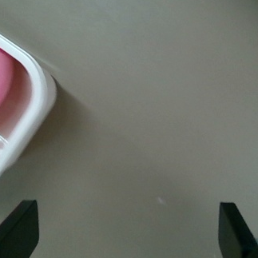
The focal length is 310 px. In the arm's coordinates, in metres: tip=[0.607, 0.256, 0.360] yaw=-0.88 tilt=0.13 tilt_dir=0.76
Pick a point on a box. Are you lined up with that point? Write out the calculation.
Box: at (34, 109)
Where the gripper would land: (146, 135)
Gap right in the image ≈ -0.133 m
Gap up in the image ≈ 0.050 m
Image right, in the arm's axes = (cos(yaw), sin(yaw)) = (cos(-0.88), sin(-0.88)) = (0.637, -0.771)
Image up, in the arm's axes = (-sin(yaw), cos(yaw)) = (0.771, 0.637)
Move = gap right · image right + gap up · image up = -0.133 · (0.637, -0.771) + 0.050 · (0.771, 0.637) = (-0.046, 0.134) m
Target = tip + move = (0.607, 0.256) + (-0.046, 0.134) = (0.561, 0.390) m
Length of the move = √((-0.046)² + 0.134²) = 0.142 m
Lined up (within 0.02 m)? 0.142 ≥ 0.02, so no
